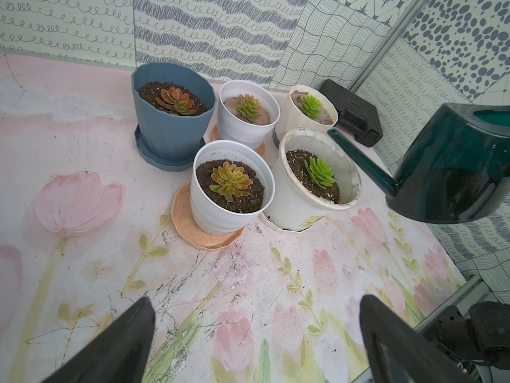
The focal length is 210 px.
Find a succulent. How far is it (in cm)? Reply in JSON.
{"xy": [230, 177], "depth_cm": 32.3}
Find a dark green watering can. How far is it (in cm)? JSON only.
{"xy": [466, 160], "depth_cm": 27.0}
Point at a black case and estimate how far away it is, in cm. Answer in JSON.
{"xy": [357, 113], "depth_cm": 74.7}
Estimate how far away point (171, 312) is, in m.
0.306
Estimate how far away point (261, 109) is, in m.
0.466
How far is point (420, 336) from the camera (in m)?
0.070
